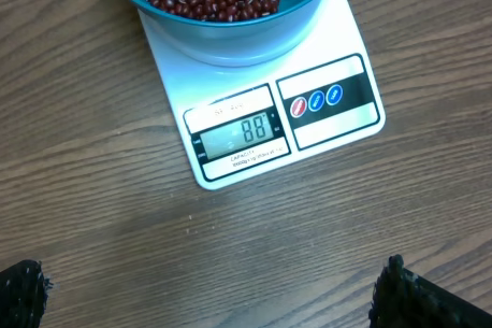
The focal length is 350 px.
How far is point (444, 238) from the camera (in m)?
0.275
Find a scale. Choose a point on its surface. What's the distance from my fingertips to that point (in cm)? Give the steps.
Where the fingertips would meet: pixel (212, 282), depth ≈ 9.5 cm
Scale: pixel (285, 125), depth ≈ 26.1 cm
Forward = object depth - fingertip depth = 26.1 - 9.5 = 16.6 cm
Right of the fingertips ≈ 5.2 cm
Down from the fingertips ≈ -5.9 cm
Distance = √(forward² + right² + down²) = √(16.6² + 5.2² + (-5.9)²) = 18.4 cm
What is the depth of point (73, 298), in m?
0.271
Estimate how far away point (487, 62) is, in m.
0.283
